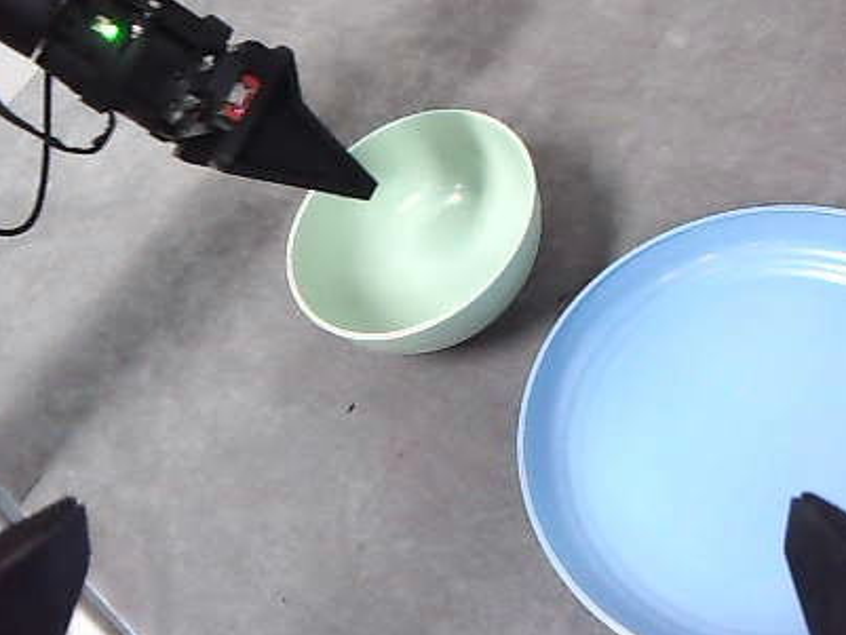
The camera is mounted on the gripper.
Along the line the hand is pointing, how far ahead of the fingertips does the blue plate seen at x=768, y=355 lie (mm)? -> 262 millimeters.
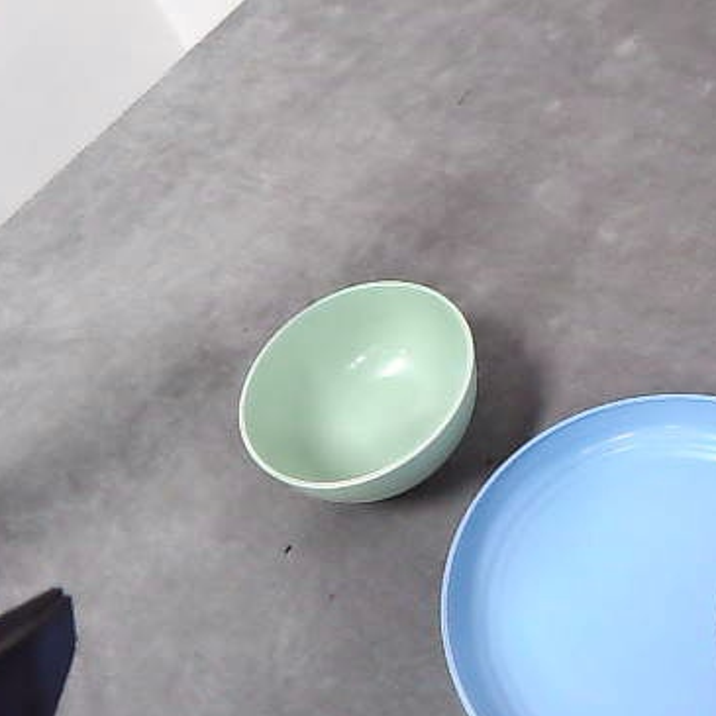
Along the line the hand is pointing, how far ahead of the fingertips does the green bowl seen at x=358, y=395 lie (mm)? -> 392 millimeters.
